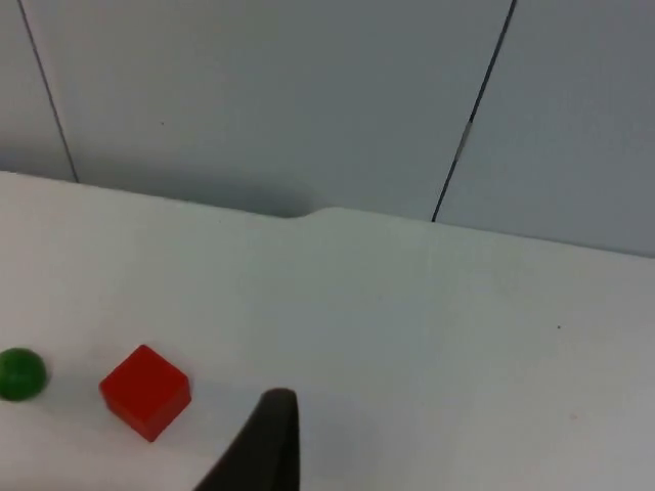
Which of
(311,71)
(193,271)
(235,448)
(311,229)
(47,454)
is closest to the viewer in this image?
(235,448)

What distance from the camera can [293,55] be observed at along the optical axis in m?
0.52

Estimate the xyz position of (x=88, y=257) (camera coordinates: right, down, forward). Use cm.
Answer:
(-23.0, -0.6, 60.6)

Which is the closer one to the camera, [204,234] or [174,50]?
[174,50]

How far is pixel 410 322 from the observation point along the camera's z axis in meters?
0.60

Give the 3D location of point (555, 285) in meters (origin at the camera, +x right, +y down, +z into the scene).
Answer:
(0.235, 0.023, 0.644)

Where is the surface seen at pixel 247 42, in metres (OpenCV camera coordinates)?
(-0.066, -0.183, 0.519)

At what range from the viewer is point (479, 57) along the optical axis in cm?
50.2

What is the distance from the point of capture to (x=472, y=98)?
537 millimetres

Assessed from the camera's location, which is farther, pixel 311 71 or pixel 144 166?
pixel 144 166

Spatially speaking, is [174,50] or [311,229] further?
[311,229]

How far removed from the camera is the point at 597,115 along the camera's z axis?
536mm

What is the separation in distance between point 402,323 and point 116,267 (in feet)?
0.92

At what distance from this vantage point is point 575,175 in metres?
0.60

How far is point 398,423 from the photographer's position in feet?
1.75

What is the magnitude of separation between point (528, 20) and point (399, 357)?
299mm

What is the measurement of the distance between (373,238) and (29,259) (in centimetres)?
33.7

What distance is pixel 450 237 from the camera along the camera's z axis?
669mm

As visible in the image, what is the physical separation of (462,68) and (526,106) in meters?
0.07

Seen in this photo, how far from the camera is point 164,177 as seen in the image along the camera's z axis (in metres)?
0.68

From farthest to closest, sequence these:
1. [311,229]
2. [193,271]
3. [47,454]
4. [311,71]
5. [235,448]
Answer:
[311,229] > [193,271] > [311,71] > [47,454] > [235,448]

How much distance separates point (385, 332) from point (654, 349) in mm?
262

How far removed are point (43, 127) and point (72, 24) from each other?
14.7 centimetres
